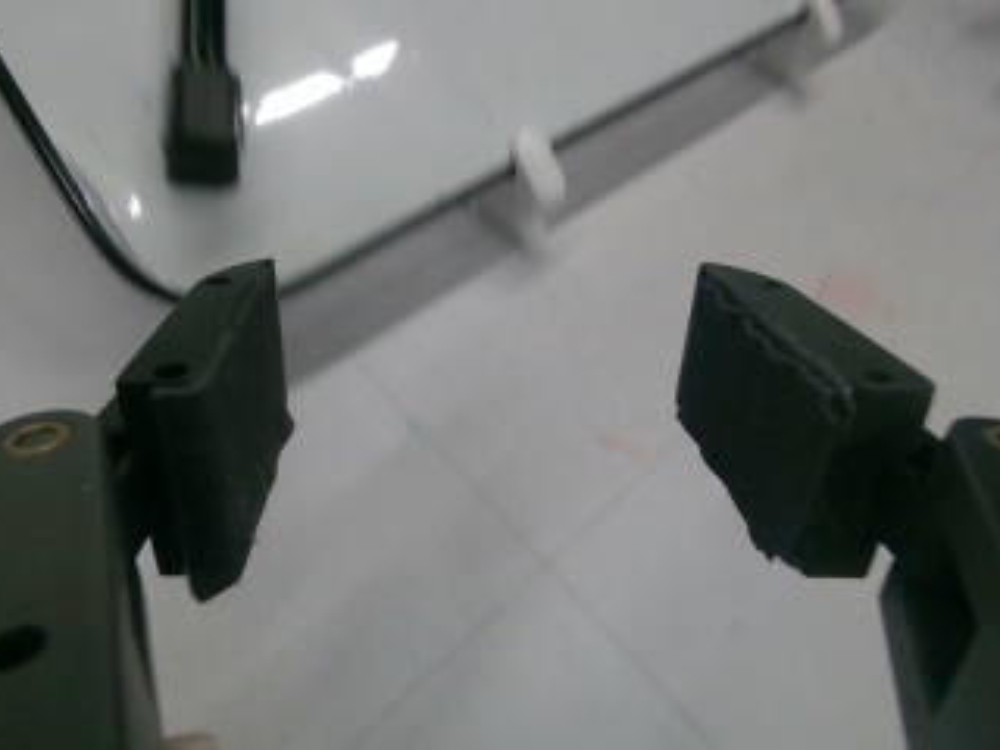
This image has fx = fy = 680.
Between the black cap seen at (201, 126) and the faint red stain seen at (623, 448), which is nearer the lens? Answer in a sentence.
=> Of the faint red stain seen at (623, 448) and the black cap seen at (201, 126), the camera is closer to the black cap.
